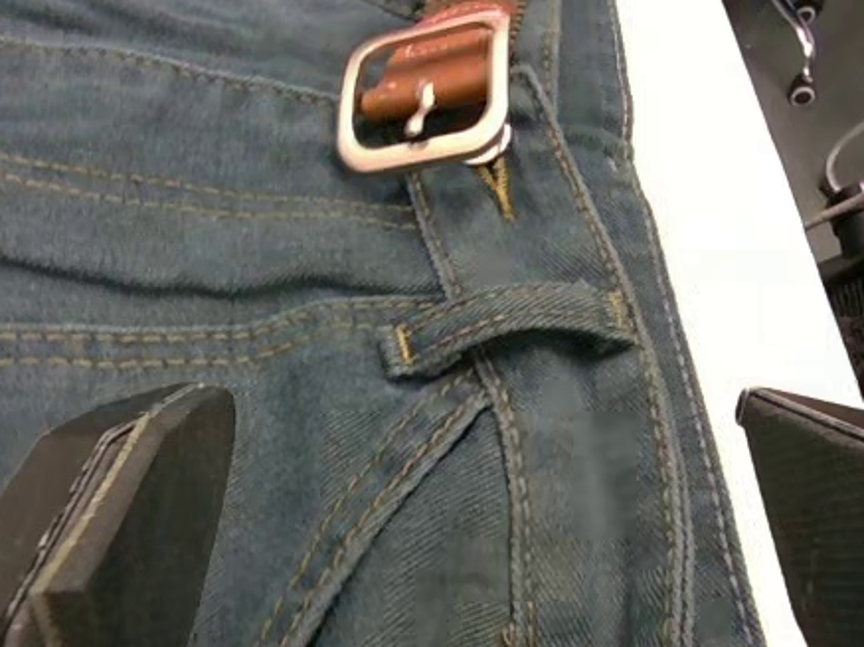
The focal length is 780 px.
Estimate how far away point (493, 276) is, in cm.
17.8
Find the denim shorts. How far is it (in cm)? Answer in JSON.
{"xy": [475, 636], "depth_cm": 13.5}
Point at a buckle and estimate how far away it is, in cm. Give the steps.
Pixel: (449, 62)
Edge pixels: (343, 87), (508, 84)
Apparent size = √((508 - 343)² + (87 - 84)²) = 165 px
Real size ≈ 4.2 cm
Distance from the camera = focal length · real size / apparent size = 780 · 4.2 / 165 = 19.9 cm
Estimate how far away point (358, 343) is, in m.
0.169
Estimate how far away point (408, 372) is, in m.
0.159
